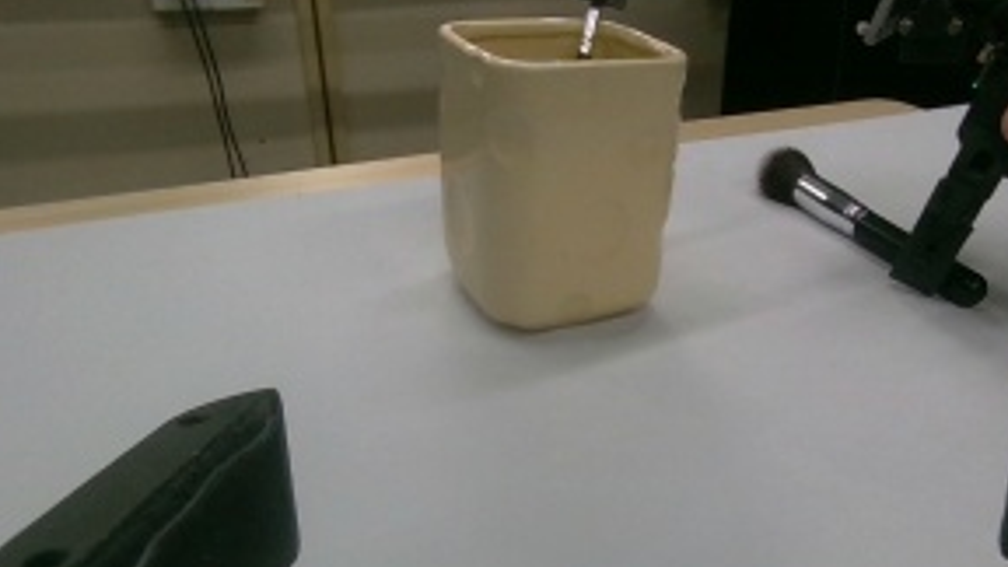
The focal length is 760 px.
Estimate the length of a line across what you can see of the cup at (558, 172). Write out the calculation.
True span ≈ 13.3 cm
Edges: (553, 325), (564, 20)
Span in pixels = √((564 - 553)² + (325 - 20)²) = 305 px
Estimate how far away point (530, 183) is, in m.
0.27
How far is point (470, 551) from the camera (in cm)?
22.0
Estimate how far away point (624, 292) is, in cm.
32.1
